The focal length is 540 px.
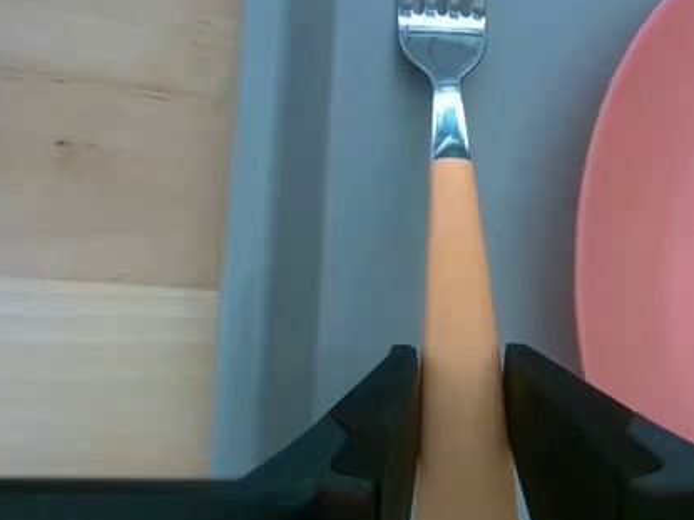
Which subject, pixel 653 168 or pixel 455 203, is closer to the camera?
pixel 455 203

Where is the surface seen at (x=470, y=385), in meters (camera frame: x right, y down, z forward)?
(0.022, 0.023, 0.095)

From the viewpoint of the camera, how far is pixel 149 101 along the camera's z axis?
0.14m

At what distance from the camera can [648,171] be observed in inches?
6.01

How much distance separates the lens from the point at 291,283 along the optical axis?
0.418 ft

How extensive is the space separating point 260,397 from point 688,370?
4.95 inches

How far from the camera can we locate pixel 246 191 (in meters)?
0.12

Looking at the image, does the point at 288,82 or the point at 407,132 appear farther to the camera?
the point at 407,132

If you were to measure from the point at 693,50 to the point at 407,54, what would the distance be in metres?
0.09

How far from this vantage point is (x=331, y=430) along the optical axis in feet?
0.22

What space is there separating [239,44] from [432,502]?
11.9cm

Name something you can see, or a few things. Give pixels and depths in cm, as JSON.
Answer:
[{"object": "fork", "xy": [445, 169], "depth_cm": 12.0}]

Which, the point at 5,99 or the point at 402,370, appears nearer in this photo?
the point at 402,370

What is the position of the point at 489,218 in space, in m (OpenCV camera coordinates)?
(0.040, -0.012, 0.149)

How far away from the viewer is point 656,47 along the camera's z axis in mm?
149

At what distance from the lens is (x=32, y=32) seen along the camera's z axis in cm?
13.5

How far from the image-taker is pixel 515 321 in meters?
0.15

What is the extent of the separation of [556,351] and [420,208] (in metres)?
0.06
